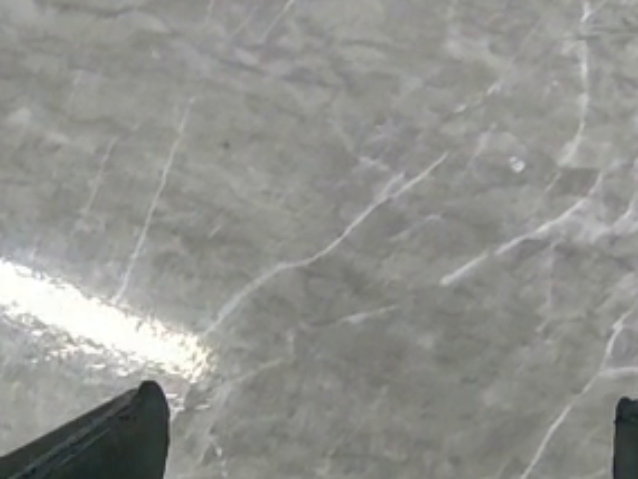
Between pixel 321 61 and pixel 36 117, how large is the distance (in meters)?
0.116

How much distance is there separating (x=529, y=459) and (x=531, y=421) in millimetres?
16

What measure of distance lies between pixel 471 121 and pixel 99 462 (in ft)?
0.978

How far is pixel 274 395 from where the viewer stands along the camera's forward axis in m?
0.347

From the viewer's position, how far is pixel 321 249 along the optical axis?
364mm

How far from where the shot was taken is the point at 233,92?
14.63 inches

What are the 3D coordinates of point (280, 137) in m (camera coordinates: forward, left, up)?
(0.371, 0.015, 0.042)

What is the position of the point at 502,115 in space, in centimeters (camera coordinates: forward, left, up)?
(39.5, -8.3, 5.6)

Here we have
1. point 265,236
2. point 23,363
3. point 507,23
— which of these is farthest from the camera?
point 507,23

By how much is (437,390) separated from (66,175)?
0.170 meters

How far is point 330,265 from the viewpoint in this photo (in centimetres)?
36.3

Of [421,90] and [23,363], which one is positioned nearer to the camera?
[23,363]

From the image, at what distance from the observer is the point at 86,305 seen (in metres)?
0.341

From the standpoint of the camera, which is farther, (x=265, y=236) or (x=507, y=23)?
(x=507, y=23)

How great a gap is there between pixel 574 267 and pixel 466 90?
0.093 metres

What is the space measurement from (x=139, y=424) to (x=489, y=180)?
27.3cm

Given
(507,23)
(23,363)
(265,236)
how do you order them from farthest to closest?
1. (507,23)
2. (265,236)
3. (23,363)

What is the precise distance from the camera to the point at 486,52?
1.314 feet

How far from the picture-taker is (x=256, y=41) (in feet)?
1.243

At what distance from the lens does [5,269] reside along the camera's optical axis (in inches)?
13.32

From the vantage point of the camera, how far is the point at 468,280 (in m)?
0.375

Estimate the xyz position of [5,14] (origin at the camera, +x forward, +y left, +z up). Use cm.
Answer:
(36.0, 11.9, 8.6)
